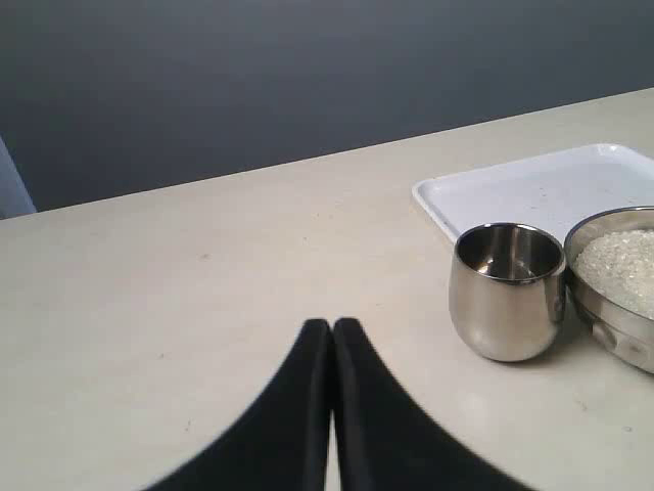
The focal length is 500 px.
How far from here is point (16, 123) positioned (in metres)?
0.84

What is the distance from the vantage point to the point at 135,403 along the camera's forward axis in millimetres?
372

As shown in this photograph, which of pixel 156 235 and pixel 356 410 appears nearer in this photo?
pixel 356 410

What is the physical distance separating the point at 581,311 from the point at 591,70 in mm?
792

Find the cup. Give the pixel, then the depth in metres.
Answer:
[508,292], 0.324 metres

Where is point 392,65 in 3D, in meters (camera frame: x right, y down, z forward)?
(0.121, -0.280, 0.902)

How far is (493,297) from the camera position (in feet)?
1.08

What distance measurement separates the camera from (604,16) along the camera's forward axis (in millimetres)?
925

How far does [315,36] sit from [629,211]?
1.962ft

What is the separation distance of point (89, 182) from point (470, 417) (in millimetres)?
804

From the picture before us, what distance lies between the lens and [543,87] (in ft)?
3.21

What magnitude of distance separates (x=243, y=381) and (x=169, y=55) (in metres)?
0.63

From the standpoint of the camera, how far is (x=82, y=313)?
476 mm

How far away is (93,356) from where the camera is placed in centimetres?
42.2

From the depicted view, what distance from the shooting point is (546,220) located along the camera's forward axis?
1.694 feet

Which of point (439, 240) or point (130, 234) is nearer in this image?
point (439, 240)

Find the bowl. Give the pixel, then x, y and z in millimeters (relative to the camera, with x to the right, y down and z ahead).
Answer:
(614,317), at (183, 60, 321)

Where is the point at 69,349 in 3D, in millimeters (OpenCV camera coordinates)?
(-218, 108, 435)

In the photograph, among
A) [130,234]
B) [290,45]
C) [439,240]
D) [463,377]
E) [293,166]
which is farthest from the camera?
[290,45]

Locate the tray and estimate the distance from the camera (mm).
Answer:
(532, 190), 573 mm
